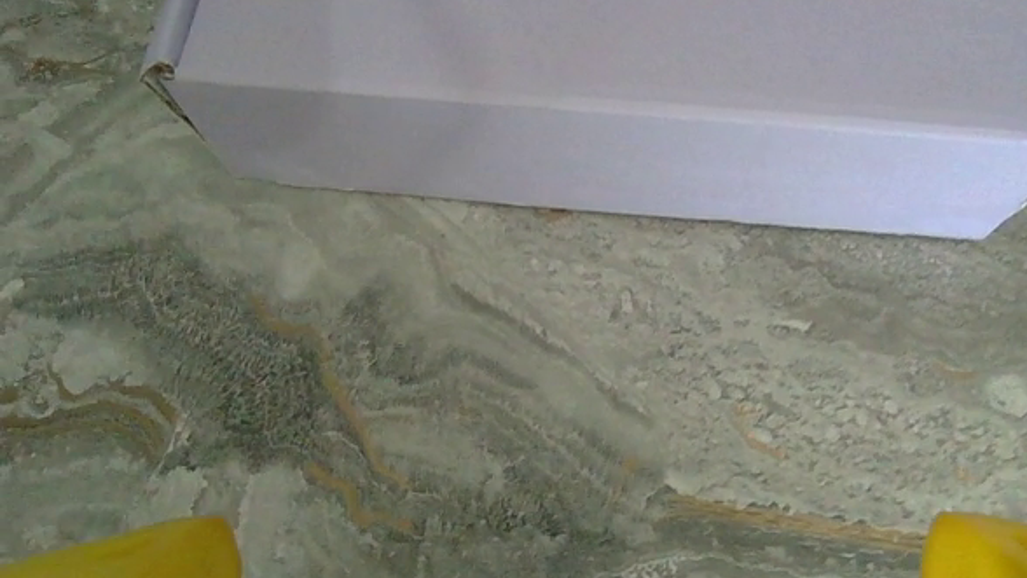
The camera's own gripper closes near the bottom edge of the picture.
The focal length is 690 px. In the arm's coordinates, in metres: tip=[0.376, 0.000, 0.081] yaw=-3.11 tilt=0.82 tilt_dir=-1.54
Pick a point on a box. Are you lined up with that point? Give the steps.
Box: at (851, 55)
Spot straight below the gripper: (574, 562)
Error right in the picture ≈ 0.058 m
Error up in the picture ≈ 0.102 m
Picture right, in the arm's axes = (cos(yaw), sin(yaw)) = (cos(-3.11), sin(-3.11)) = (-1.000, -0.032)
Picture up, in the arm's axes = (-sin(yaw), cos(yaw)) = (0.032, -1.000)
Move = error right × picture right + error up × picture up = 0.058 × (-1.000, -0.032) + 0.102 × (0.032, -1.000) = (-0.055, -0.104) m
Goal = tip + move = (0.376, 0.000) + (-0.055, -0.104) = (0.321, -0.104) m
Distance to move = √((-0.055)² + (-0.104)²) = 0.118 m
Lined up (within 0.02 m)? 0.118 ≥ 0.02, so no
